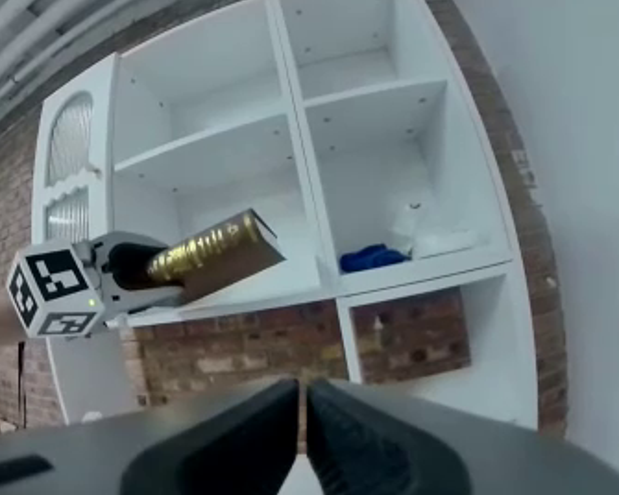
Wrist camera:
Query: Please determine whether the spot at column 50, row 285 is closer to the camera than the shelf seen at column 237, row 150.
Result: yes
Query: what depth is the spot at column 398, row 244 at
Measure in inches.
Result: 20.2 in
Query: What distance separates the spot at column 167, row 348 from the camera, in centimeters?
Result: 77.4 cm
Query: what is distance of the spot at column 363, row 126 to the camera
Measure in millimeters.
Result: 534 mm
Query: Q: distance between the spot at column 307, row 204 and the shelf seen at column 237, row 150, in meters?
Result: 0.223 m
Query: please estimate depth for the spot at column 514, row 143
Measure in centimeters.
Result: 67.4 cm
